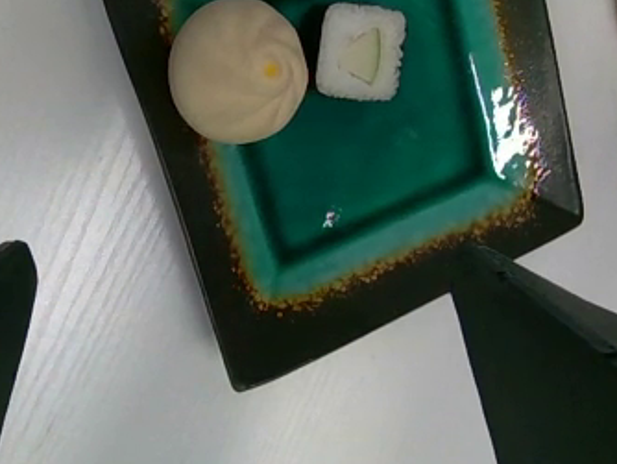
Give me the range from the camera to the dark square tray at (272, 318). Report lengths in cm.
Approx. 33.2 cm

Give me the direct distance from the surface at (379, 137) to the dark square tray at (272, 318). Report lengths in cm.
Approx. 9.9 cm

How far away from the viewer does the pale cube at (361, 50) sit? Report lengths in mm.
Approx. 303 mm

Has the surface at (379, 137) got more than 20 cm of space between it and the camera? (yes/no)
Yes

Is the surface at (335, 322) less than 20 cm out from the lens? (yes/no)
No

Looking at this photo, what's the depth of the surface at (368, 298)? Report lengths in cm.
Approx. 35.0 cm

